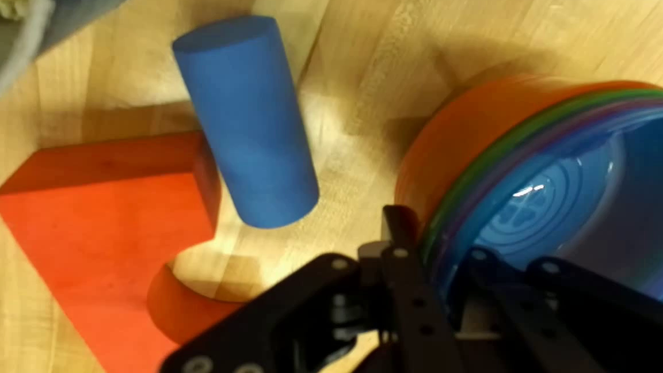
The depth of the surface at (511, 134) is 5in.
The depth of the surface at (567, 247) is 8in.
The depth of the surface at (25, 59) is 3in.
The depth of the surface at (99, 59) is 7in.
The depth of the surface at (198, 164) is 7in.
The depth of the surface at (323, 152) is 8in.
